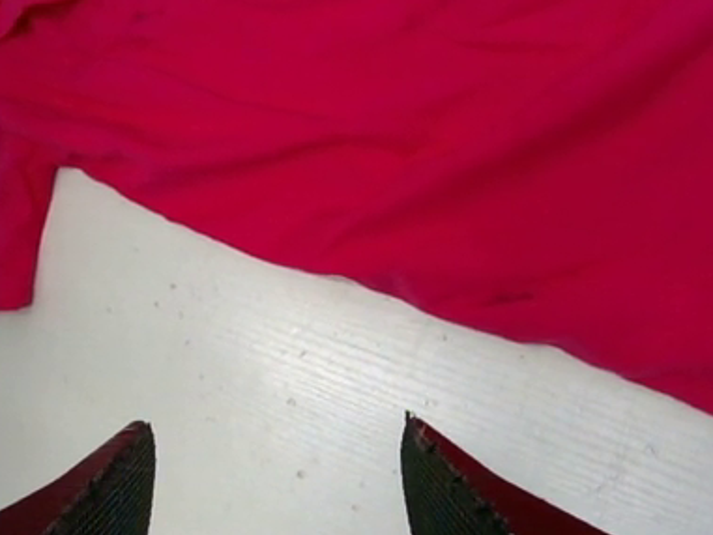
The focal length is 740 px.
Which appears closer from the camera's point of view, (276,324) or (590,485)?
(590,485)

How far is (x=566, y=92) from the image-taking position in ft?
0.974

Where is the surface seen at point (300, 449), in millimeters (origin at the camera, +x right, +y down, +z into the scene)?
(-28, 89, 353)

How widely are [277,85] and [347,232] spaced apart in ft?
0.275

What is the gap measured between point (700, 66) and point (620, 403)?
126 mm

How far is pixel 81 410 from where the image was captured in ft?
1.380

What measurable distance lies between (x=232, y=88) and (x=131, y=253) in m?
0.109

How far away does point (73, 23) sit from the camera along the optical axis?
16.55 inches

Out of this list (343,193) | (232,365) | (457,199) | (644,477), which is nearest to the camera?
(644,477)

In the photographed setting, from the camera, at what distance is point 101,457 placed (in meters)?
0.116

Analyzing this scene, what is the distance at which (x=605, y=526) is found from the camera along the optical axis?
29.1 cm

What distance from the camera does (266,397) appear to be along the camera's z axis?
362 mm

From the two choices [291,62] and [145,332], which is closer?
[291,62]

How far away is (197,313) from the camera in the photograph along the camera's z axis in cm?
38.4

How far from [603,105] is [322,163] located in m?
0.121

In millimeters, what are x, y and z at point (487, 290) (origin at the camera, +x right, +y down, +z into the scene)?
(52, 10, 306)

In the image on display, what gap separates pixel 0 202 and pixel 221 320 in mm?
179

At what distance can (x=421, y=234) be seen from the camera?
0.318m

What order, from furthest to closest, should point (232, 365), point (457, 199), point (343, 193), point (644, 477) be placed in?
1. point (232, 365)
2. point (343, 193)
3. point (457, 199)
4. point (644, 477)

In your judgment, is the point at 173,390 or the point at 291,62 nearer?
the point at 291,62

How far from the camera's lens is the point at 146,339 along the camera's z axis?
39.8 cm

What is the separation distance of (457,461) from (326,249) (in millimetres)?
222

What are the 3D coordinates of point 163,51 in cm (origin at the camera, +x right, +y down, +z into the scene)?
(-10.2, -11.3, 39.0)
